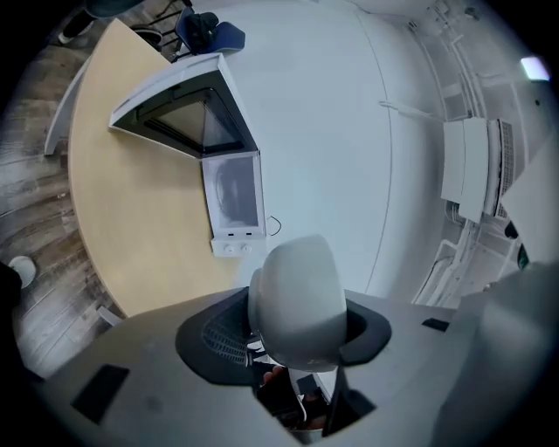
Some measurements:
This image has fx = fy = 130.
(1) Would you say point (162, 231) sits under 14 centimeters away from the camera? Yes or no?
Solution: no
